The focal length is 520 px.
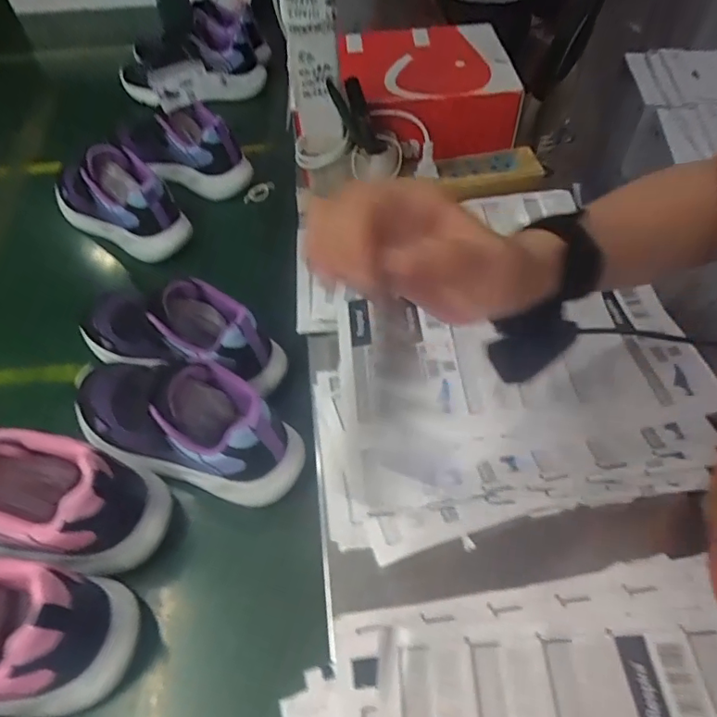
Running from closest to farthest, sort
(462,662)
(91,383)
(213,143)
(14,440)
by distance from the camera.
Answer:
(462,662) < (14,440) < (91,383) < (213,143)

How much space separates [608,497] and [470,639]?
143 mm

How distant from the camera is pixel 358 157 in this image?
1.742 ft

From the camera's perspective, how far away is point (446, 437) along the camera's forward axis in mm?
399

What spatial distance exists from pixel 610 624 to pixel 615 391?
170 millimetres

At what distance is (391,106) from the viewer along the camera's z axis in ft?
1.77

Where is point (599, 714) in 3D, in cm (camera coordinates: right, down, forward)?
(13.4, 19.8, 29.0)

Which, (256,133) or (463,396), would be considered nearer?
(463,396)

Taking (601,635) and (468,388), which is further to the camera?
(468,388)

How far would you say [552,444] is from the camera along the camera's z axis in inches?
15.31

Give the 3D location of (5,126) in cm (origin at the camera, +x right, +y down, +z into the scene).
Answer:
(-67.6, -44.4, 100.0)

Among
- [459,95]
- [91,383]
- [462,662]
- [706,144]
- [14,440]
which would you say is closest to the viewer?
[462,662]

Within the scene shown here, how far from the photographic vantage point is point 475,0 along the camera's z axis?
944 millimetres

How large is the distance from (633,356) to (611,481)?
11.2 cm

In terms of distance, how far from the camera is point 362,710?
0.992ft

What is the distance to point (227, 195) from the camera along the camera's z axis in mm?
628

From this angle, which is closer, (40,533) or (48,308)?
(40,533)

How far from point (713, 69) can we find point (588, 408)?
908 millimetres

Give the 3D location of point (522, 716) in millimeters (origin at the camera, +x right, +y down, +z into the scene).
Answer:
(92, 201, 294)

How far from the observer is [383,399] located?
0.643 ft

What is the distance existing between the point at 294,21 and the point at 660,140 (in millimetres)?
750

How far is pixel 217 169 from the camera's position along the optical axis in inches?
24.72

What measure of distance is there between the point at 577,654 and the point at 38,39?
4.434 ft
